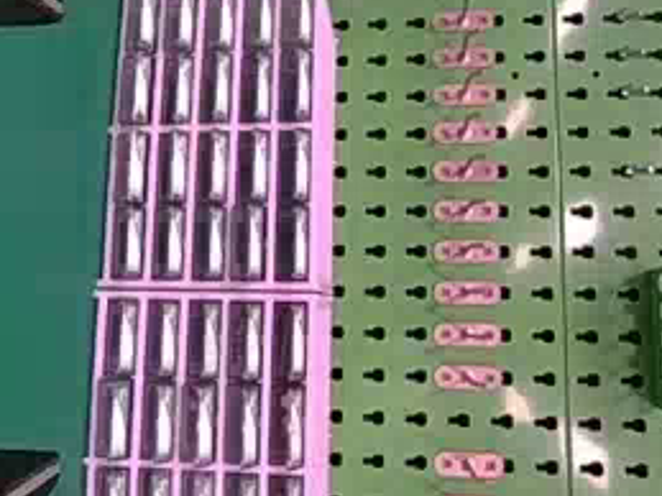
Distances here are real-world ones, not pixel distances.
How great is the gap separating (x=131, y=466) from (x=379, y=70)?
533mm

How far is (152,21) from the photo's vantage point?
57.1 cm

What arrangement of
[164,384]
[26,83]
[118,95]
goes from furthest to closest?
[118,95]
[164,384]
[26,83]

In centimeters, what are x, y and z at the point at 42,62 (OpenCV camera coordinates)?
(-24.2, -15.5, 45.8)

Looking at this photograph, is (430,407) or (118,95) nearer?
(118,95)

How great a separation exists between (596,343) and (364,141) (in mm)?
367

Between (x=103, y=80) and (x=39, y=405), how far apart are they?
0.316 metres

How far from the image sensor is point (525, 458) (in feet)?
2.070

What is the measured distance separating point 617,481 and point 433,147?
440 mm

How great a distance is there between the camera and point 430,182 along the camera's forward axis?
2.232 ft

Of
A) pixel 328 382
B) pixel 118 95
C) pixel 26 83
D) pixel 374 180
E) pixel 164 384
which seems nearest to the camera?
pixel 26 83

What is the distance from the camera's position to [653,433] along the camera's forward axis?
62.0 cm

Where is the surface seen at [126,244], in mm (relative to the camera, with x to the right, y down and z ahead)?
(-203, -4, 550)

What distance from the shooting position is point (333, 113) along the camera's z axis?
0.689 metres

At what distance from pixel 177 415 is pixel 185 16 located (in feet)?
1.308

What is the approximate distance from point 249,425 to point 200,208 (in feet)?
0.704

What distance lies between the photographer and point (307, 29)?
1.803 feet

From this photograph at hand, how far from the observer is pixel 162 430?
1.704ft

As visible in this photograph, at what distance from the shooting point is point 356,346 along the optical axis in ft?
2.185

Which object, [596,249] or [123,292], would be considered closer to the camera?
[123,292]

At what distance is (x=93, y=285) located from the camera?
1.773 feet

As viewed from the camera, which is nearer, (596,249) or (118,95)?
(118,95)

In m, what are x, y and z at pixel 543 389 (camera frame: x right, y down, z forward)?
(0.246, 0.164, 0.638)
